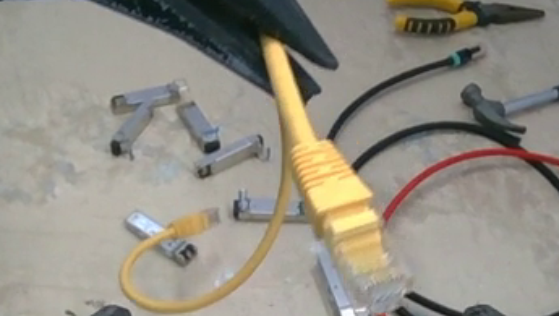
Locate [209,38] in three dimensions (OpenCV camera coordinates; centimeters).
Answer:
(-1.8, -3.1, 19.3)

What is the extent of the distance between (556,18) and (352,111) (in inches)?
10.91

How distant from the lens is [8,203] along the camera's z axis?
1.679ft

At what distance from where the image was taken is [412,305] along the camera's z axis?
0.472 meters

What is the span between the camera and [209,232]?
1.656 feet

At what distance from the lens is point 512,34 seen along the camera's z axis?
702 mm

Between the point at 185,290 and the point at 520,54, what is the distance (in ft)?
1.337

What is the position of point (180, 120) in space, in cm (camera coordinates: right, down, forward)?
(-7.9, -2.9, 58.1)

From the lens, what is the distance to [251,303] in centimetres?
46.5

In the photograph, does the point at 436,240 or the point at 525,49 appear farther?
the point at 525,49

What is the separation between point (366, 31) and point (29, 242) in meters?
0.368

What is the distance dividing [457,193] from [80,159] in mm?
292

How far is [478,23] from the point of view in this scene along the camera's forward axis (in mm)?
699

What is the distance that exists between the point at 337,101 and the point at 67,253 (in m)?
0.260

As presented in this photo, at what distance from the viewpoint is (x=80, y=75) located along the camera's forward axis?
2.011 feet

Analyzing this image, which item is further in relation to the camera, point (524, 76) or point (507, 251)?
point (524, 76)

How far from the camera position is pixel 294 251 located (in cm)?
49.8

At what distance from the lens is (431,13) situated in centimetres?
71.1

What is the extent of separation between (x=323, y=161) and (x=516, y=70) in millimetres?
555

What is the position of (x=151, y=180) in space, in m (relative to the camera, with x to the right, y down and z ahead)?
(-0.096, 0.018, 0.536)

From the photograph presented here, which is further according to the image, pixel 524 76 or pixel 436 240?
pixel 524 76
